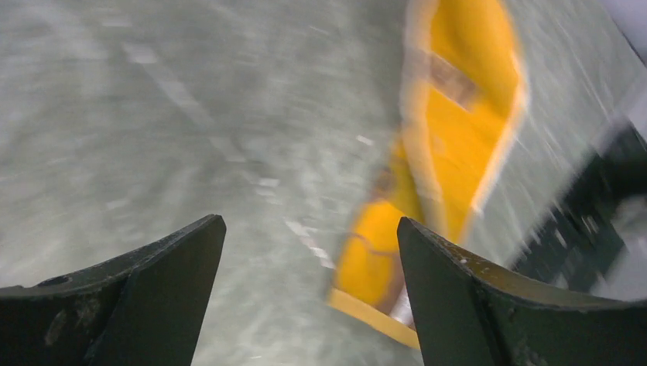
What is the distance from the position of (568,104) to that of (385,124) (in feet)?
0.981

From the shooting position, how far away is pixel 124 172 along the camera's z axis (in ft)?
0.931

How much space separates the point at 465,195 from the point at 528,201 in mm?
101

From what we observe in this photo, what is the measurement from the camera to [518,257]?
1.300 ft

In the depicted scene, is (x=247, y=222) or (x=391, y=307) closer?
(x=247, y=222)

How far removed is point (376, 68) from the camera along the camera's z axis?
0.379m

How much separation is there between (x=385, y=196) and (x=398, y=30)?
20.1 centimetres

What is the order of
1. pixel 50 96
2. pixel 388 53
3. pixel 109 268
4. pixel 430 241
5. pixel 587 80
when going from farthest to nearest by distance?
pixel 587 80, pixel 388 53, pixel 50 96, pixel 430 241, pixel 109 268

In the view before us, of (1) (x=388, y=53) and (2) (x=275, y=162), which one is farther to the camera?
(1) (x=388, y=53)

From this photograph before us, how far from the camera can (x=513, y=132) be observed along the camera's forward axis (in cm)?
42.7

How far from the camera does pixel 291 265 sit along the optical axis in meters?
0.314

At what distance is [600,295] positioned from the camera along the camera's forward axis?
16.71 inches

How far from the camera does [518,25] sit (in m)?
0.463

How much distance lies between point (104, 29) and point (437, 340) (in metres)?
0.356

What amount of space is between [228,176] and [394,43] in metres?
0.247

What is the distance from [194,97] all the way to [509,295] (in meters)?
0.309

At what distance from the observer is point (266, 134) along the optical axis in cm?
32.7

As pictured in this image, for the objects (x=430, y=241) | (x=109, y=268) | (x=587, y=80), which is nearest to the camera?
(x=109, y=268)

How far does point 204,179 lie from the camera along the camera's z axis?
0.303m

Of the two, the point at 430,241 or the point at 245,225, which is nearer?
the point at 430,241

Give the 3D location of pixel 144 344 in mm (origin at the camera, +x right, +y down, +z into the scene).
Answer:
(-46, 42, 85)

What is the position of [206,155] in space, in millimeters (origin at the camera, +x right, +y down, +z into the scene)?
(-108, -26, 307)

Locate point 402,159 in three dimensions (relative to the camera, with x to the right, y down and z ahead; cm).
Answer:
(8.7, -2.6, 37.0)
